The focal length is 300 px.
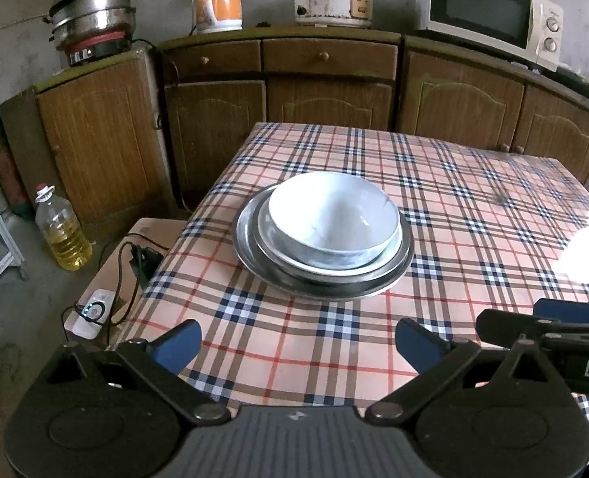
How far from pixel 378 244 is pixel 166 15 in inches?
60.29

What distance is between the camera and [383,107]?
2.565 feet

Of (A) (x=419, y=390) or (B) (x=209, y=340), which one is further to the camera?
(B) (x=209, y=340)

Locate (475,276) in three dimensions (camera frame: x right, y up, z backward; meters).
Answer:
(0.225, -0.045, -0.325)

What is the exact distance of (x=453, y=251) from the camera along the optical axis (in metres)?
0.361

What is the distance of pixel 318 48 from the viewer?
693 millimetres

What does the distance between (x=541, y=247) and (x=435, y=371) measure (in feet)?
1.506

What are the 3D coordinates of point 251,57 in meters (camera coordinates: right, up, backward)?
(-0.124, 0.524, -0.747)

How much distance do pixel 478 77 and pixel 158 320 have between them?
2.994ft

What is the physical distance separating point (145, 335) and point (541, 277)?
19.53 inches

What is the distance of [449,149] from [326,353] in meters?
0.585

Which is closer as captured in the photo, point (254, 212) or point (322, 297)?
point (322, 297)

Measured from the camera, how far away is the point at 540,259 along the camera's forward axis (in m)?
0.341

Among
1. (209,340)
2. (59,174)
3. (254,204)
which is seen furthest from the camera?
(59,174)

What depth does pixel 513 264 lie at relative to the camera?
337mm

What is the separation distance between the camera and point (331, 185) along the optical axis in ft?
1.121

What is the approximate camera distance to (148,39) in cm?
114.5

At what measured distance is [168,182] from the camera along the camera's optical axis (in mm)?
1092

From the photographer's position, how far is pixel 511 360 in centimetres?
6.8

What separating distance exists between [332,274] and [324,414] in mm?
204

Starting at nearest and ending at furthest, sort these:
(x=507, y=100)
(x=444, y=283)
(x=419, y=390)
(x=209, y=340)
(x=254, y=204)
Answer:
1. (x=419, y=390)
2. (x=209, y=340)
3. (x=444, y=283)
4. (x=254, y=204)
5. (x=507, y=100)

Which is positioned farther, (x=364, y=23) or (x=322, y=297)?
(x=364, y=23)

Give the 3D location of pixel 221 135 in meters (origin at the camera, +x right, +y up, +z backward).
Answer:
(-0.241, 0.344, -0.939)
